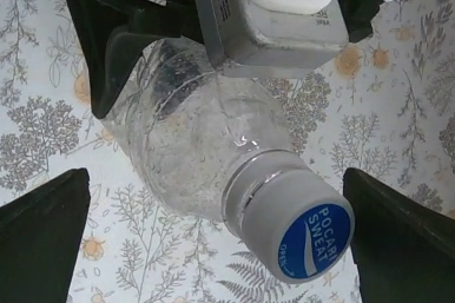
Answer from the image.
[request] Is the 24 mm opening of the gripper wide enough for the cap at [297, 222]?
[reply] no
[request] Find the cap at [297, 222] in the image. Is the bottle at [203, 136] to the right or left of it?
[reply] left
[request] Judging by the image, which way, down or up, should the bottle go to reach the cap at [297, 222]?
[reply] down
